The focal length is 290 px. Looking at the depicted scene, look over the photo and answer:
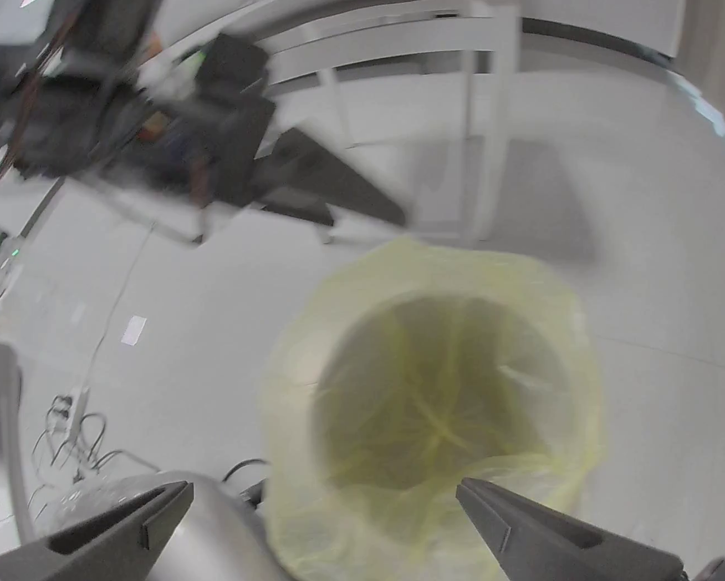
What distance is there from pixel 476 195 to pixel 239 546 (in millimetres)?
735

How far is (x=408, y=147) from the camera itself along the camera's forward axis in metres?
0.783

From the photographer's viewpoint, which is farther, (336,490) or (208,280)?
(208,280)

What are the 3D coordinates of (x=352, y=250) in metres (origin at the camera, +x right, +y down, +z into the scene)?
(-0.020, -0.086, 0.627)

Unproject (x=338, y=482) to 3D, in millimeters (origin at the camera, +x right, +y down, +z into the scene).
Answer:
(-16, 150, 195)

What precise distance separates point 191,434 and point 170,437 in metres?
0.064

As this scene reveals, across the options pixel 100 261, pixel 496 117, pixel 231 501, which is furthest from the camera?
pixel 100 261

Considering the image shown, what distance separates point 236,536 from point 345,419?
6.05 inches

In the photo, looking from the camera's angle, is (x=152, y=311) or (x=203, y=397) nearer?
(x=203, y=397)

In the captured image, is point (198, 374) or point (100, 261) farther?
point (100, 261)

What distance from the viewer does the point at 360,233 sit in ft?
2.116

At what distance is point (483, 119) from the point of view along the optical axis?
2.630 ft

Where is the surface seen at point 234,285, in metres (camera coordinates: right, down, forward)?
(-0.303, -0.019, 0.650)

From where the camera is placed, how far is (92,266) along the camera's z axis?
3.025 ft

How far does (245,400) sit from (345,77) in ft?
4.470

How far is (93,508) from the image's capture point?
7.25 inches

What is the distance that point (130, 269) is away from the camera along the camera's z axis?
81.4 cm

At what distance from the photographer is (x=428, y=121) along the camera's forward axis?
83.9 centimetres

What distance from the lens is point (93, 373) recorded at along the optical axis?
0.613 m

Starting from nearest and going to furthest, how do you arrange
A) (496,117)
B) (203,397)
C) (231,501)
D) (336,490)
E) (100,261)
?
1. (336,490)
2. (231,501)
3. (496,117)
4. (203,397)
5. (100,261)

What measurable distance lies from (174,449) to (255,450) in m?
0.206

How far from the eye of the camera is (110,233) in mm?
1010

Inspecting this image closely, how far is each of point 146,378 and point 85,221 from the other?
1.446 meters
